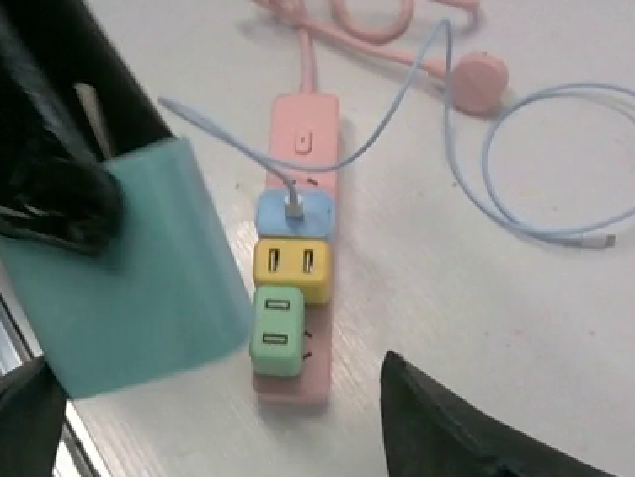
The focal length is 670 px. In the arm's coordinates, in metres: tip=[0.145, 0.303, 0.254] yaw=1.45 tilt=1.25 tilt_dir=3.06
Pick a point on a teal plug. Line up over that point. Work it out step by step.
Teal plug: at (277, 336)
Where the gripper would land: (220, 373)
Gap right in the image: about -0.003 m
Gap up in the image: about 0.064 m
Image right, in the arm's axes = (cos(yaw), sin(yaw)) = (cos(1.45), sin(1.45)) = (0.121, 0.993)
Image up, in the arm's axes = (-sin(yaw), cos(yaw)) = (-0.993, 0.121)
Move = gap right * image right + gap up * image up = -0.003 * (0.121, 0.993) + 0.064 * (-0.993, 0.121) = (-0.064, 0.005) m
Target = tip + move = (0.145, 0.303) + (-0.064, 0.005) = (0.081, 0.308) m
Distance to move = sqrt((-0.064)^2 + 0.005^2) = 0.064 m
Already lined up (within 0.02 m)? 0.064 >= 0.02, so no
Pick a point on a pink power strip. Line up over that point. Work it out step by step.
Pink power strip: at (304, 117)
Where the gripper would land: (220, 373)
Gap right in the image: about 0.014 m
Gap up in the image: about 0.226 m
Image right, in the arm's axes = (cos(yaw), sin(yaw)) = (cos(1.45), sin(1.45)) = (0.121, 0.993)
Image up, in the arm's axes = (-sin(yaw), cos(yaw)) = (-0.993, 0.121)
Move = gap right * image right + gap up * image up = 0.014 * (0.121, 0.993) + 0.226 * (-0.993, 0.121) = (-0.223, 0.041) m
Target = tip + move = (0.145, 0.303) + (-0.223, 0.041) = (-0.078, 0.344) m
Distance to move = sqrt((-0.223)^2 + 0.041^2) = 0.227 m
Already lined up (within 0.02 m)? 0.227 >= 0.02, so no
